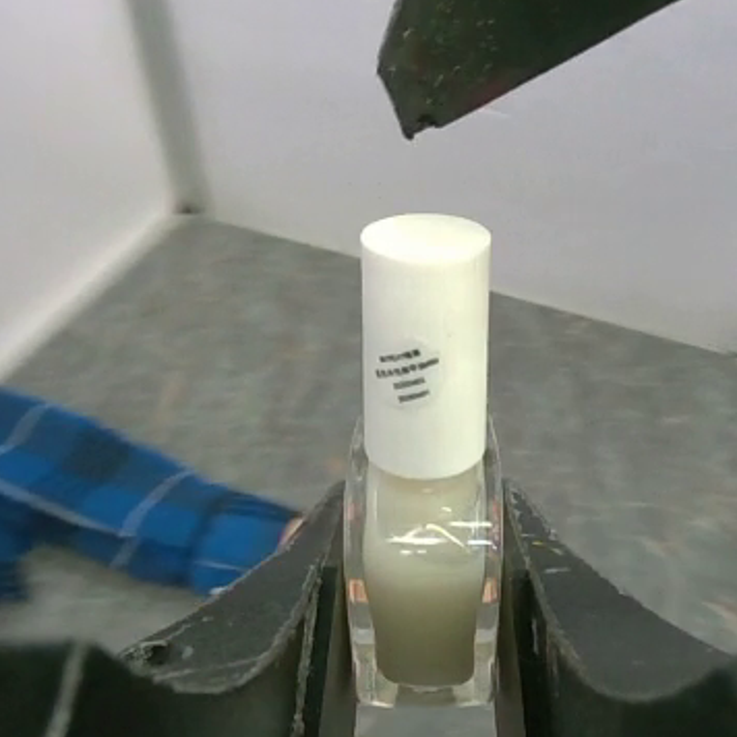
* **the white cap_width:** 0.6in
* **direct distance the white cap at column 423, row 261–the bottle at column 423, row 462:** 1.0in
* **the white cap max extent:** 1.3in
